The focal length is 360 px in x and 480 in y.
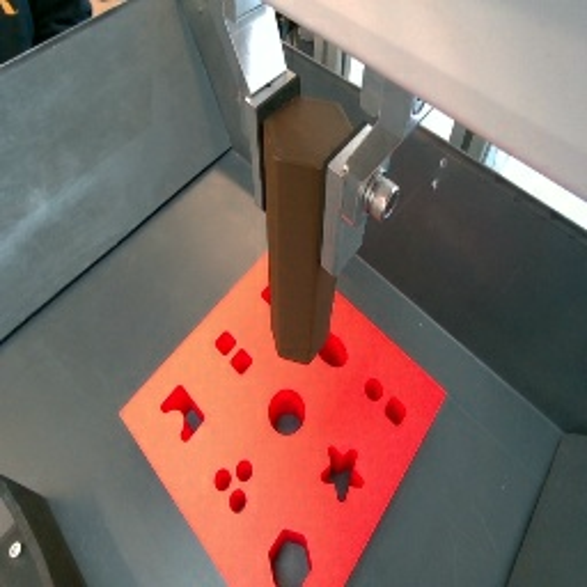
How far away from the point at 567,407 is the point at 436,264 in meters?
0.168

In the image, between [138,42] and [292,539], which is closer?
[292,539]

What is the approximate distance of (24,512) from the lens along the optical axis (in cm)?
30.4

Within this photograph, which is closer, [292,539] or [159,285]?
[292,539]

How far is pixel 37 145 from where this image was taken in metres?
0.458

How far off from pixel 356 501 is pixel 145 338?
0.285 meters

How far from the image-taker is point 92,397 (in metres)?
0.409

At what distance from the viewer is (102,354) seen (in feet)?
1.421

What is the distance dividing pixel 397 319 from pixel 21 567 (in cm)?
43.5

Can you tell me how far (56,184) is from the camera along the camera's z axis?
468mm

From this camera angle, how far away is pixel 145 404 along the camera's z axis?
0.352 m

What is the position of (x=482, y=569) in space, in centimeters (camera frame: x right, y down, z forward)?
(18.2, 19.3, 32.9)

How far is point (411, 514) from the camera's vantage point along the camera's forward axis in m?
0.350

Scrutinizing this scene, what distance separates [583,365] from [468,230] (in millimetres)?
137

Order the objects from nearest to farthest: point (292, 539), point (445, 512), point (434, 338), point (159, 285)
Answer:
1. point (292, 539)
2. point (445, 512)
3. point (434, 338)
4. point (159, 285)

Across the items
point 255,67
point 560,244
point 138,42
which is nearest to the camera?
point 255,67

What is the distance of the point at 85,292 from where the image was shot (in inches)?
18.64

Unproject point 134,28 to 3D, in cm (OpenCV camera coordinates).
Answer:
(-22.0, -28.6, 51.0)

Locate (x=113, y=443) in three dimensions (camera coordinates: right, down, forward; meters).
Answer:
(-0.188, 0.123, 0.385)

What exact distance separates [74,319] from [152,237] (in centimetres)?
13.1

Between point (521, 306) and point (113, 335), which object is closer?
point (521, 306)

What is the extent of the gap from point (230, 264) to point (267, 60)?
36.9cm

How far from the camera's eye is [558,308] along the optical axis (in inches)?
12.39
